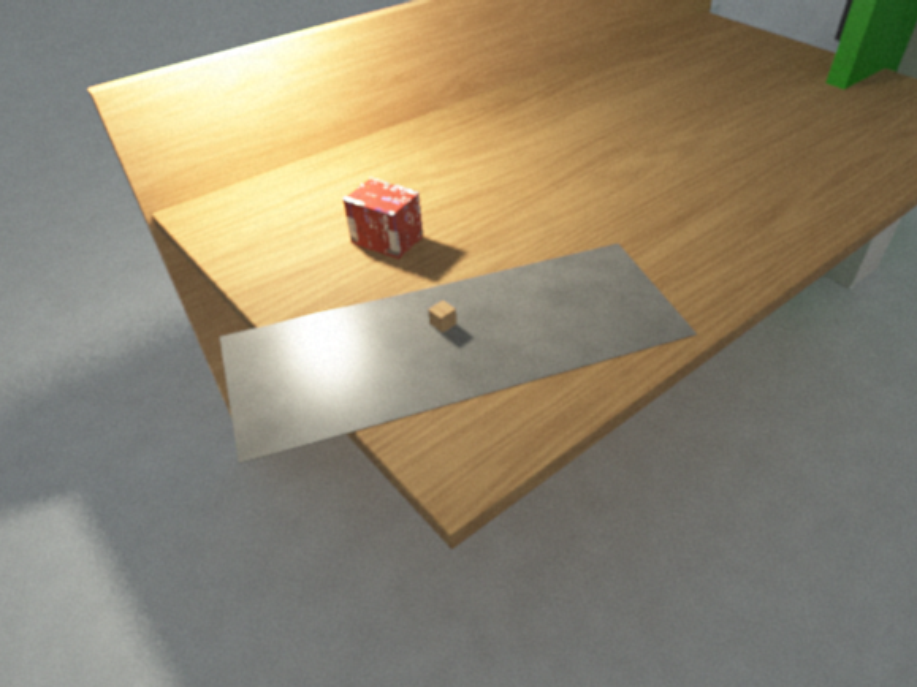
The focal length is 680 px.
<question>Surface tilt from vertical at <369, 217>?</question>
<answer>~1°</answer>
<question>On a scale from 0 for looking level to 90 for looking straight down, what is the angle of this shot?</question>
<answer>~43°</answer>
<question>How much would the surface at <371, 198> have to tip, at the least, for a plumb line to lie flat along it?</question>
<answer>~88°</answer>
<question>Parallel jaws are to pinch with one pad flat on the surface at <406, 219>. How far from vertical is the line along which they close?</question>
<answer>~90°</answer>
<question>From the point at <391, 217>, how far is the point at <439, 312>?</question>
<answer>~7 inches</answer>
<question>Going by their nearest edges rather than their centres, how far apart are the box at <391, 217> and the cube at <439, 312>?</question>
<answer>~6 inches</answer>
